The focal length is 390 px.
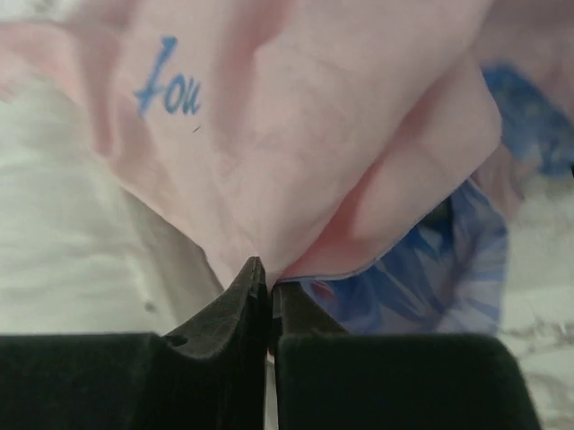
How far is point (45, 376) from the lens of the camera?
31 millimetres

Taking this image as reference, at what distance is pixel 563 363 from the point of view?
27.3cm

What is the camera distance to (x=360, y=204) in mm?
163

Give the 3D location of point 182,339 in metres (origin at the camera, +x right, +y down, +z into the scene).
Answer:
(-0.020, 0.024, 0.074)

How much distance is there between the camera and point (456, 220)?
8.89 inches

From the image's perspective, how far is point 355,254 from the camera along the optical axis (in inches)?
6.45

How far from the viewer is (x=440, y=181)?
0.541 ft

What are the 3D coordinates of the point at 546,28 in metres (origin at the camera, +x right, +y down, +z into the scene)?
(0.143, -0.103, 0.213)

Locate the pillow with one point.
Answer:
(20, 233)

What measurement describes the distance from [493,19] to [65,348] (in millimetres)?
261

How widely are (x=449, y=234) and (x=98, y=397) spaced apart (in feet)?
0.747

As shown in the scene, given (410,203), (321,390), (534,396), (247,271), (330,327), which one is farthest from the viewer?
(534,396)

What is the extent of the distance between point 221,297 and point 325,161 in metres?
0.076

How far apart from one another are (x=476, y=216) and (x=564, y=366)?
0.147m

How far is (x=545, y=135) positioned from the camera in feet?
0.753

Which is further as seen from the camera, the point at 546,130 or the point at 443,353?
the point at 546,130

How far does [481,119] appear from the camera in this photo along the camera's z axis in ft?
0.538
